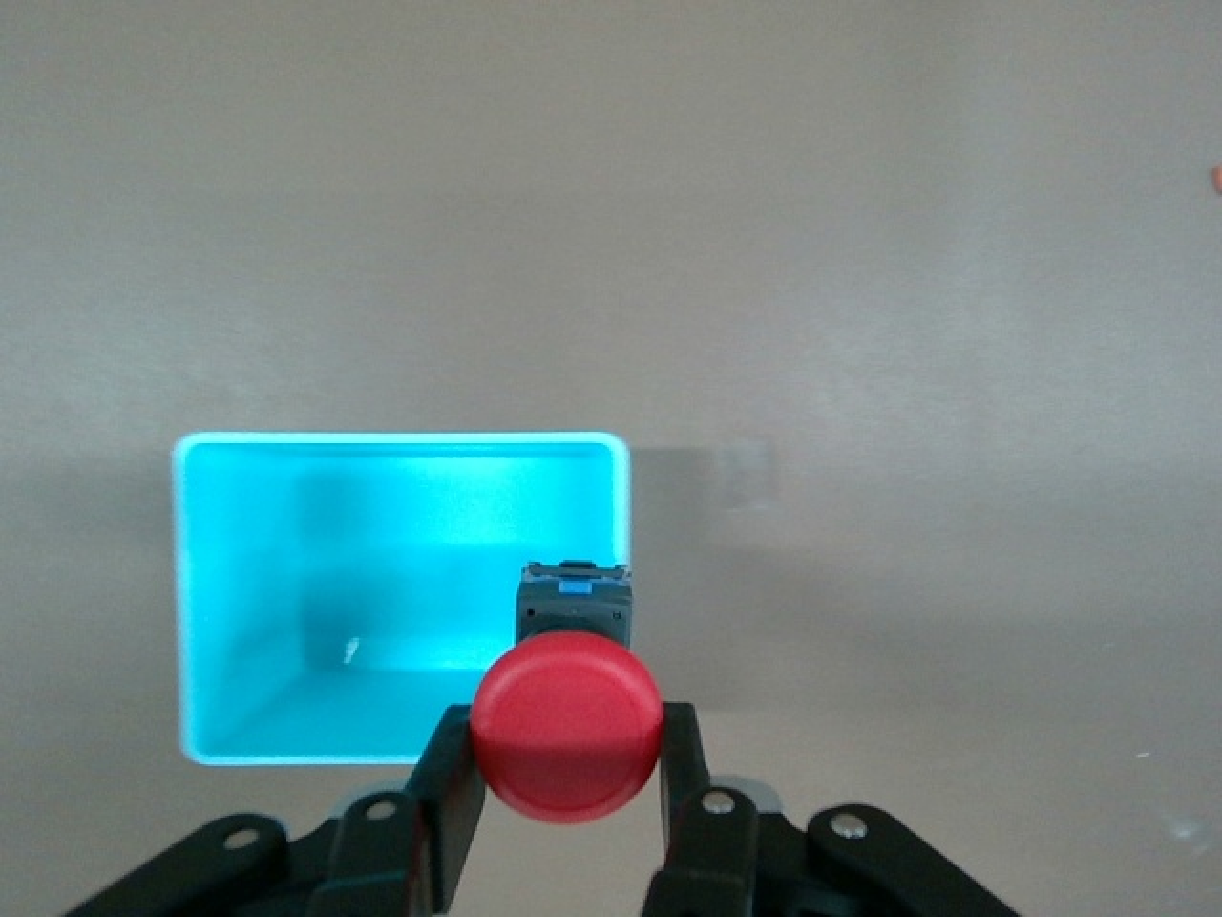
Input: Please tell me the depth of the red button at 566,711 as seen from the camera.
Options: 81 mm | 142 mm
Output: 142 mm
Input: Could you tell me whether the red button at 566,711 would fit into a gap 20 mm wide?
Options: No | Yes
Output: No
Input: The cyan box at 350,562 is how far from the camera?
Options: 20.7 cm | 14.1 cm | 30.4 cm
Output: 30.4 cm
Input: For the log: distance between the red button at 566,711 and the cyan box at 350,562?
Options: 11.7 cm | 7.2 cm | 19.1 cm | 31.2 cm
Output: 19.1 cm
